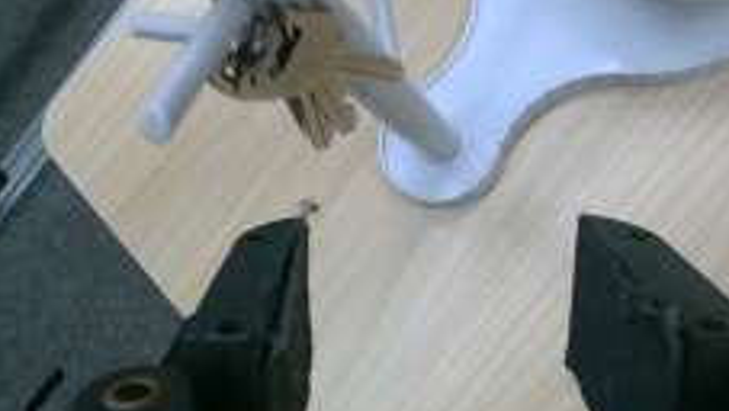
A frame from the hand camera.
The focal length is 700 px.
Distance of the surface at (724, 393) from the lens? (in m)
0.070
What's the distance from my viewpoint to the surface at (618, 152)? (in m)
0.310
how far away is the surface at (104, 402) from the camera in this shot
(in m)
0.068
Give the depth of the surface at (605, 335) relative to the camera. (in m)
0.092
Next: the surface at (8, 146) or the surface at (512, 374), which is closer to the camera?
surface at (512, 374)
Depth of the surface at (659, 200) from the viewer? (in m)
0.300
Q: distance between the surface at (605, 335) and the surface at (618, 152)? (in m)
0.237
How far do you reckon the surface at (724, 393) is from the surface at (512, 374)? (in m)
0.248
